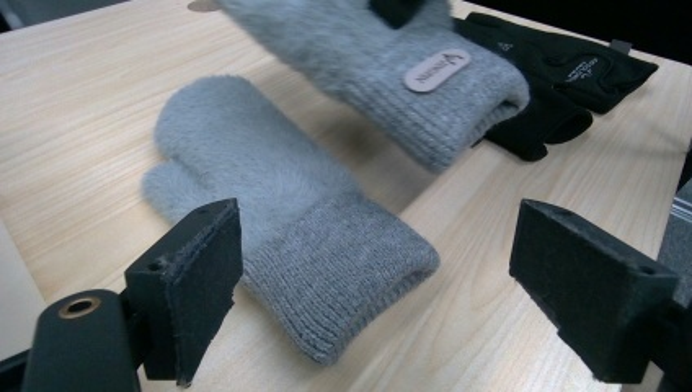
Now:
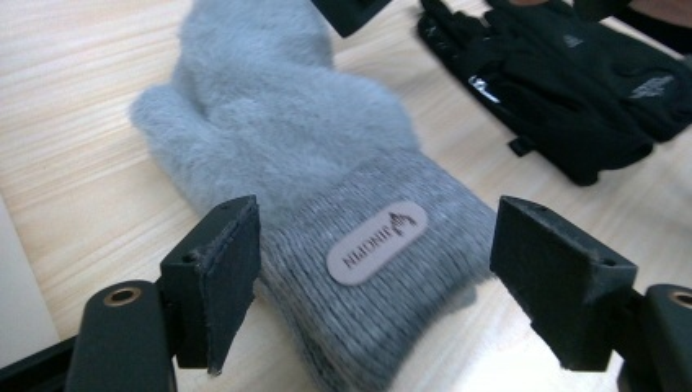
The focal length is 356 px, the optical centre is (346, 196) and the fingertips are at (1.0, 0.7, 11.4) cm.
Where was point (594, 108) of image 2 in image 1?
[535, 97]
